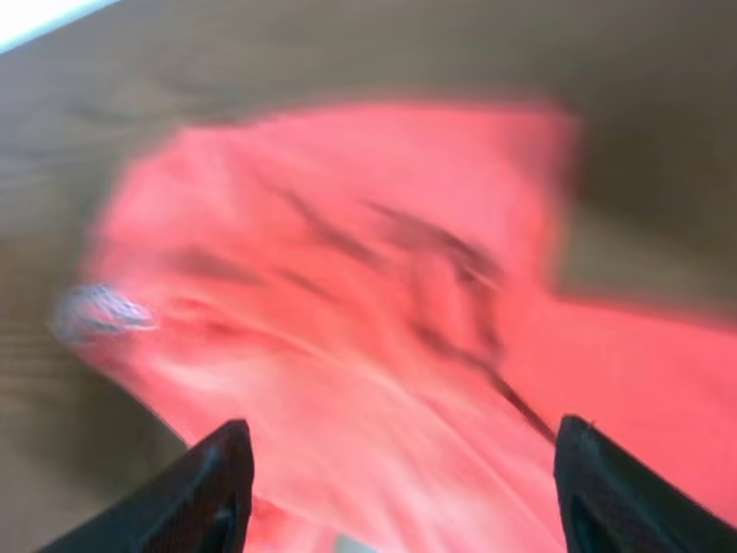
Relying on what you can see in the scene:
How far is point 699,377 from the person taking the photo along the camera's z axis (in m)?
0.226

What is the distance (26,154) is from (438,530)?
448mm

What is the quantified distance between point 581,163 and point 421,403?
158 mm

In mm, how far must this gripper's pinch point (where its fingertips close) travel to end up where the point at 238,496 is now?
30

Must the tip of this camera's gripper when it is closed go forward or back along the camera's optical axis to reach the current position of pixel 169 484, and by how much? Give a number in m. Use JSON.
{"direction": "back", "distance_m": 0.025}

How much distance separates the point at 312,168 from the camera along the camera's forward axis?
329 millimetres

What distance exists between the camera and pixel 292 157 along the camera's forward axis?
33.6 centimetres

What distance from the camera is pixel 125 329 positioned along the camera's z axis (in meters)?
0.361

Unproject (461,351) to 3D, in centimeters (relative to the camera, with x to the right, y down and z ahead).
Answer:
(5.2, 4.1, 27.4)

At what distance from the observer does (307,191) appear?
12.91 inches

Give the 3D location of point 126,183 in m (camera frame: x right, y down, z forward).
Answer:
(-0.185, -0.071, 0.394)

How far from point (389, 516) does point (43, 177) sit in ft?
1.280

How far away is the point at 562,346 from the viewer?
0.253 meters

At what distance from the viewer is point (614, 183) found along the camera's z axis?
252 mm

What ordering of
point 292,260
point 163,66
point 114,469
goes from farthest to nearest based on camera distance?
1. point 163,66
2. point 114,469
3. point 292,260

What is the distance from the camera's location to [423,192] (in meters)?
0.295

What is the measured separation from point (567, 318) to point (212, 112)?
283mm

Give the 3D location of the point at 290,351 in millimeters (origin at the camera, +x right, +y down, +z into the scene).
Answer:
(-46, 45, 307)

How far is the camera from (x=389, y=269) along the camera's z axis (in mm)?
296

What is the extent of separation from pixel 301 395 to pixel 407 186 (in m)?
0.141

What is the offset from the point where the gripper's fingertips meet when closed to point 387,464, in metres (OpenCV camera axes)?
(0.005, 0.072, 0.186)

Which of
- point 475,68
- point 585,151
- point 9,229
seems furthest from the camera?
point 9,229

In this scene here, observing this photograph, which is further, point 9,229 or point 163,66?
point 9,229

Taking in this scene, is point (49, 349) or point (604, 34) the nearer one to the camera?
point (604, 34)

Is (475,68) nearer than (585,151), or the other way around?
(585,151)

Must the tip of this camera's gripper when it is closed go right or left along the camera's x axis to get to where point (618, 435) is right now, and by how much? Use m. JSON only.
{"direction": "right", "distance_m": 0.117}

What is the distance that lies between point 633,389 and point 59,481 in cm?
39.7
